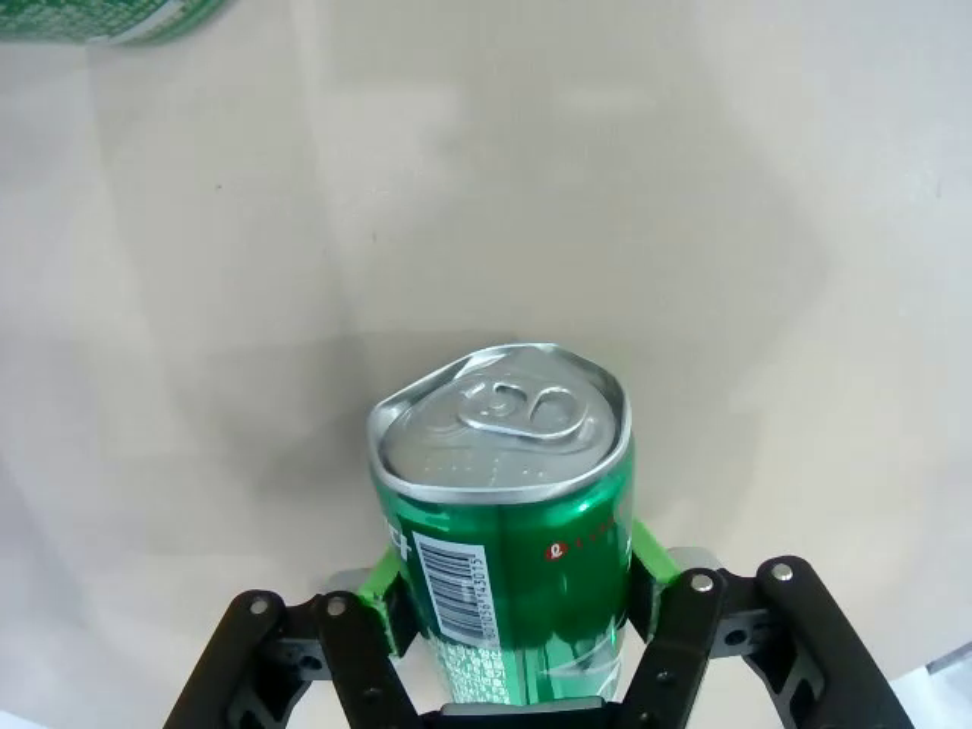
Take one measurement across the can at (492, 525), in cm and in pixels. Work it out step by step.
Physical span ≈ 4.6 cm
Opposite edges: (389, 531), (631, 518)
Apparent span = sqrt((631 - 389)^2 + (531 - 518)^2) = 242 px
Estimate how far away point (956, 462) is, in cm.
16.5
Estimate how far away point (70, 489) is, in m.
0.139
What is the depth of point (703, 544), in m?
0.165
